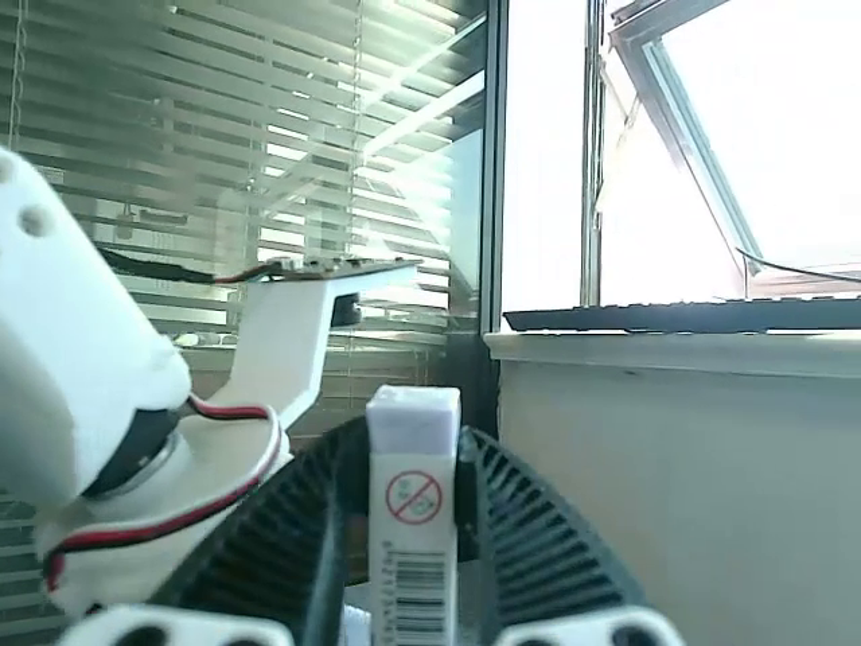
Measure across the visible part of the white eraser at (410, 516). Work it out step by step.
Actual span ~ 1.6 cm
Edge pixels: (369, 516), (454, 516)
Span in the image = 454 - 369 = 85 px
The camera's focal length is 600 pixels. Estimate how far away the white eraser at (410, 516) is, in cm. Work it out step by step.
Distance = focal length * actual span / span in the image = 600 * 1.6 / 85 = 11.3 cm
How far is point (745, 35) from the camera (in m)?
0.735
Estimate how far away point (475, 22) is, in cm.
77.0
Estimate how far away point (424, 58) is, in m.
0.733
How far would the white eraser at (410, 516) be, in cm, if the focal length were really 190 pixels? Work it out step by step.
Distance = focal length * actual span / span in the image = 190 * 1.6 / 85 = 3.6 cm
